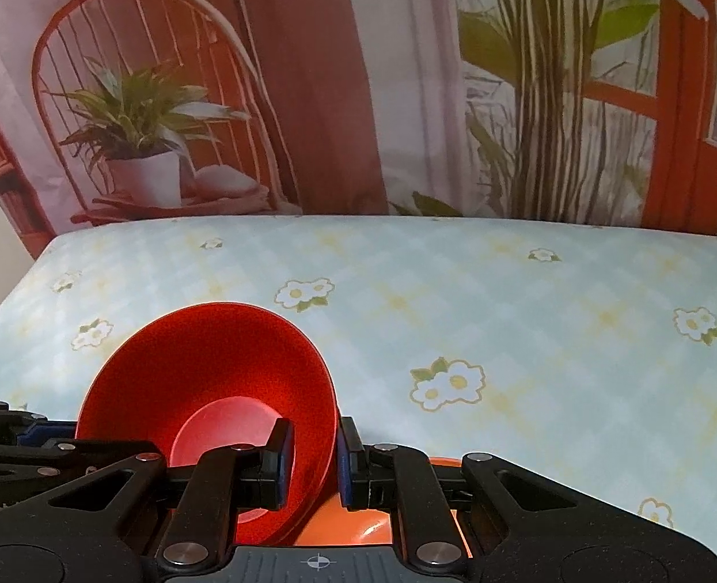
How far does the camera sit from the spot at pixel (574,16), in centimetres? 28.6
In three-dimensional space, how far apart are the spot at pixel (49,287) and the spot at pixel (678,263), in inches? 26.8
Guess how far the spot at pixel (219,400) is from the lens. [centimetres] 18.8
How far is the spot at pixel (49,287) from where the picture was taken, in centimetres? 43.2
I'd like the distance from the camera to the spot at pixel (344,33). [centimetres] 36.8
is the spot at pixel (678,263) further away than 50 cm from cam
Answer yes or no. no
